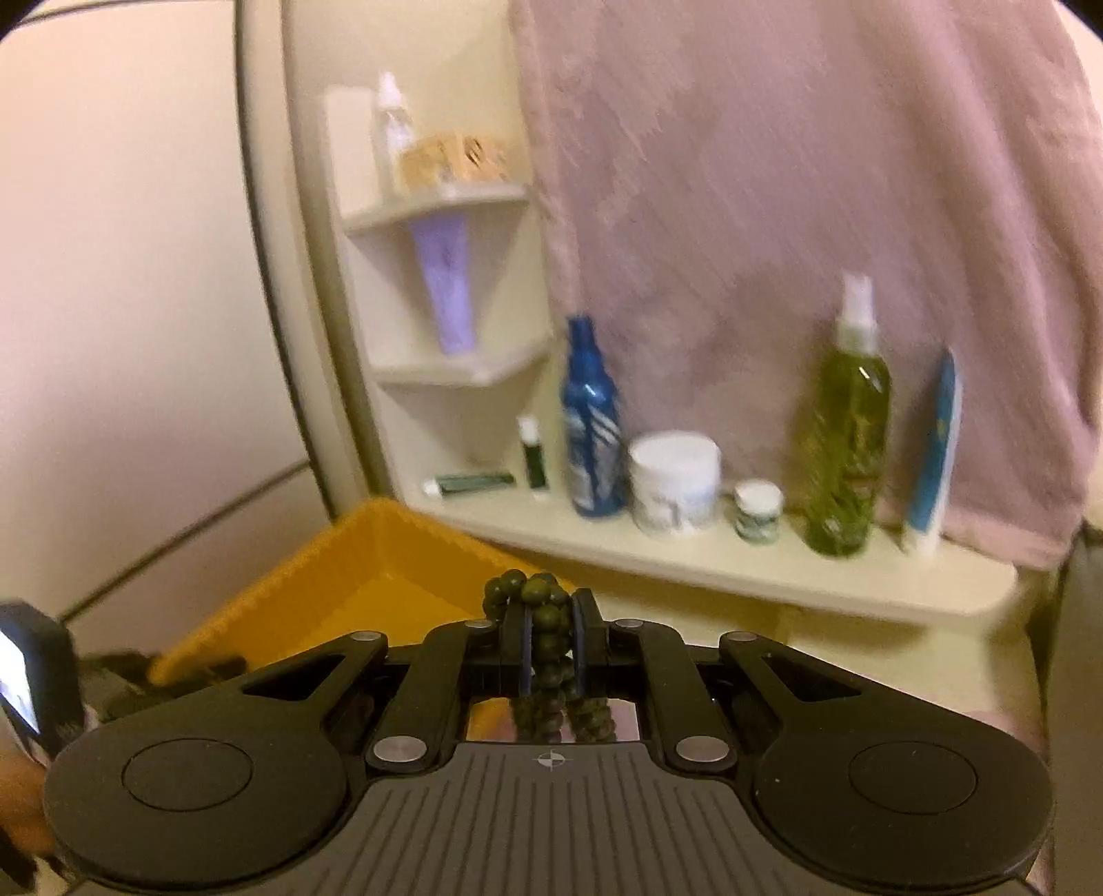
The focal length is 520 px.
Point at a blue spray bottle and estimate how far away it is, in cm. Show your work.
Pixel: (590, 420)
Endpoints: (585, 316), (599, 517)
Size in the image = √((599 - 585)² + (517 - 316)²) = 201 px
Physical size ≈ 15.0 cm
Distance from the camera = focal length · physical size / size in the image = 520 · 15.0 / 201 = 38.8 cm
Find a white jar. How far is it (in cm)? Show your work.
Pixel: (677, 489)
Endpoints: (630, 481), (720, 481)
Size in the image = 720 - 630 = 90 px
Physical size ≈ 6.3 cm
Distance from the camera = focal length · physical size / size in the image = 520 · 6.3 / 90 = 36.4 cm
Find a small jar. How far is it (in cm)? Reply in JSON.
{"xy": [756, 511], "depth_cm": 33.0}
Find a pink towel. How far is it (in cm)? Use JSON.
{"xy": [793, 174], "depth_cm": 25.3}
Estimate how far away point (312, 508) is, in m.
0.61
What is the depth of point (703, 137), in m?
0.27
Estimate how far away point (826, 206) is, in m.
0.25
